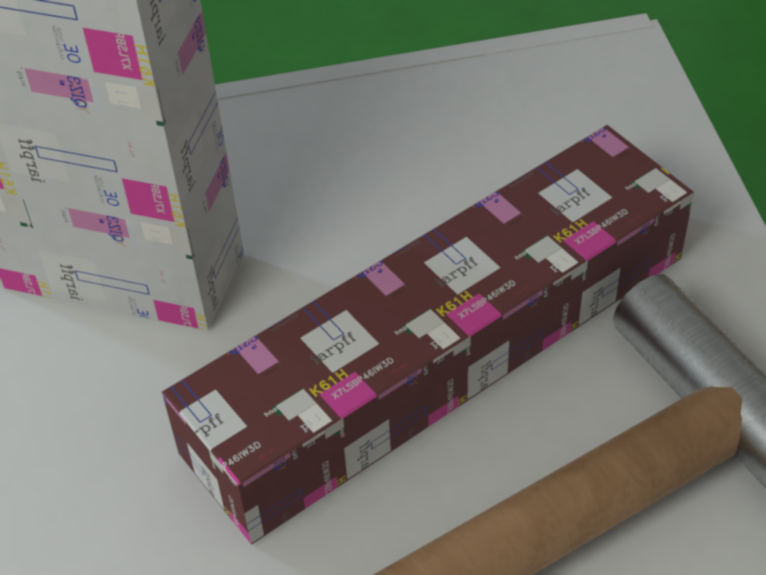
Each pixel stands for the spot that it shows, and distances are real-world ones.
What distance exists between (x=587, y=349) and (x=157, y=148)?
0.570 ft

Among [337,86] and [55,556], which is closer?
[55,556]

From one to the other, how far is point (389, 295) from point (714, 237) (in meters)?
0.14

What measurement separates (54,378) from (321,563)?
12.7 cm

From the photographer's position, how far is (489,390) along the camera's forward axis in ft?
1.63

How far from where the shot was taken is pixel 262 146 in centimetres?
58.1

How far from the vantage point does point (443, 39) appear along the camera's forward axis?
1200 millimetres

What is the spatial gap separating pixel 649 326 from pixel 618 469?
0.06 metres

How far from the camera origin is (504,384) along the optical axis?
0.50 meters

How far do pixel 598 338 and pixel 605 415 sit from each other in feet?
0.11

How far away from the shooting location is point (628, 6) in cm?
121.9

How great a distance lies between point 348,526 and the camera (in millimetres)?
463

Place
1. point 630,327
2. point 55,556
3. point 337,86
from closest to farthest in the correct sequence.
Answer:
point 55,556 → point 630,327 → point 337,86

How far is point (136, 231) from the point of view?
483 millimetres

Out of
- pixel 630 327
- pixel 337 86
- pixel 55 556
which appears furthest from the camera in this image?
pixel 337 86

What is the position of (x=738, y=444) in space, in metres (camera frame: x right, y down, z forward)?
(0.118, 0.052, 0.459)

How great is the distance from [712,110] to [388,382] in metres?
0.75

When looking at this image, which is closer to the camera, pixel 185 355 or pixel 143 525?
pixel 143 525

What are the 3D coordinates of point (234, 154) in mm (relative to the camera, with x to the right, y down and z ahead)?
(-62, -56, 578)

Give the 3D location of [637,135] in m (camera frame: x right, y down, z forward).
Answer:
(0.106, -0.064, 0.577)

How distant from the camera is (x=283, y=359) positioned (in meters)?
0.46

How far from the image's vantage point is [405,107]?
593 mm
